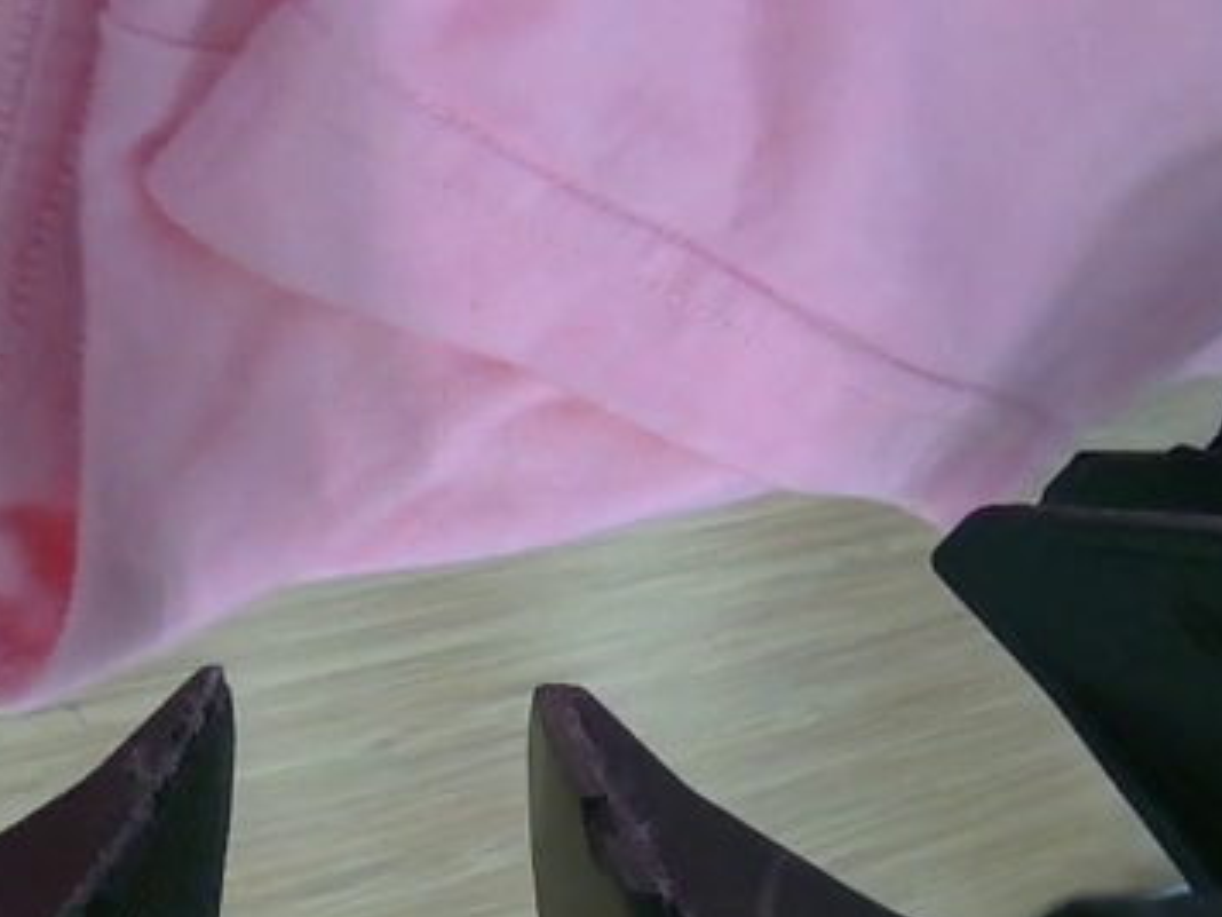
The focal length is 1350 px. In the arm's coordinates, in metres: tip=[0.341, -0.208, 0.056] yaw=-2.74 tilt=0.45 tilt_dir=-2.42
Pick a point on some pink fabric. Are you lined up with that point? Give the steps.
Pink fabric: pixel (451, 125)
Going straight down, the gripper lands at: (305, 549)
Gap right in the image ~ 0.019 m
Gap up in the image ~ 0.053 m
Image right, in the arm's axes = (cos(yaw), sin(yaw)) = (cos(-2.74), sin(-2.74)) = (-0.920, -0.391)
Image up, in the arm's axes = (-sin(yaw), cos(yaw)) = (0.391, -0.920)
Move = gap right * image right + gap up * image up = 0.019 * (-0.920, -0.391) + 0.053 * (0.391, -0.920) = (0.003, -0.056) m
Goal = tip + move = (0.341, -0.208) + (0.003, -0.056) = (0.344, -0.264) m
Length of the move = sqrt(0.003**2 + (-0.056)**2) = 0.056 m
Lined up (within 0.02 m)? 0.056 >= 0.02, so no
